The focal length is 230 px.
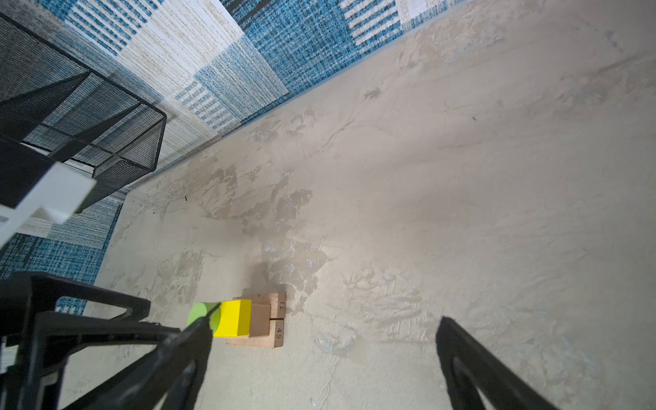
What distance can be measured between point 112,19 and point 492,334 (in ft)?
1.88

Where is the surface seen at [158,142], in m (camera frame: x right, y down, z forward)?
(-0.312, -0.105, 0.434)

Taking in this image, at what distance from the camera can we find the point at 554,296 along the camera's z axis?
6.34 inches

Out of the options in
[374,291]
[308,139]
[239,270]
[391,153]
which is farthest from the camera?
[308,139]

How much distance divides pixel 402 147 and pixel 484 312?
0.17 meters

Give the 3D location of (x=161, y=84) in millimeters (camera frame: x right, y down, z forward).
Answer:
(-299, -202, 424)

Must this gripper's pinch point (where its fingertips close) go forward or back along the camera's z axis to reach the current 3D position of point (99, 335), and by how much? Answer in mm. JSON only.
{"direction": "forward", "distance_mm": 37}

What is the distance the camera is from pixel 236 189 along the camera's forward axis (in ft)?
1.29

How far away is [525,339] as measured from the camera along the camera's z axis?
161mm

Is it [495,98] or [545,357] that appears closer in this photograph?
[545,357]

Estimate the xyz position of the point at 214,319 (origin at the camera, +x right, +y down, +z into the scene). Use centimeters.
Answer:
(-10.6, 10.6, 22.3)

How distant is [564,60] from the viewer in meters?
0.21

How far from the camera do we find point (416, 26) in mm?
331

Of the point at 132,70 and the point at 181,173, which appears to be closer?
the point at 132,70

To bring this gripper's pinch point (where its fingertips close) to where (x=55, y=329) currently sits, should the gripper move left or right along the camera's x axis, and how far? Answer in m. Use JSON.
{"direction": "left", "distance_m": 0.131}

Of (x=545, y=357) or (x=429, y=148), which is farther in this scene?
(x=429, y=148)

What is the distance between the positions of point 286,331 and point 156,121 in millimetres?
459

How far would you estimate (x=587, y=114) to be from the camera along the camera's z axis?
187mm

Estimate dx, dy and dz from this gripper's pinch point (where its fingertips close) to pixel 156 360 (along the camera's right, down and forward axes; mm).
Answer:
(-50, -6, -25)

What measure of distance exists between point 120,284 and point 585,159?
737 mm

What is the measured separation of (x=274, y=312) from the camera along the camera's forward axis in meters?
0.25

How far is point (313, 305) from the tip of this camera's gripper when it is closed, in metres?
0.17

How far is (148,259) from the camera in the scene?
0.47 m

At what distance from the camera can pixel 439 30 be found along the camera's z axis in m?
0.29

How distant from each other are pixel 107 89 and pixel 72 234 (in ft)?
1.43

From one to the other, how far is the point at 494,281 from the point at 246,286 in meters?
0.27

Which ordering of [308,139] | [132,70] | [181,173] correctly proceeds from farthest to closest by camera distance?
[181,173] → [132,70] → [308,139]
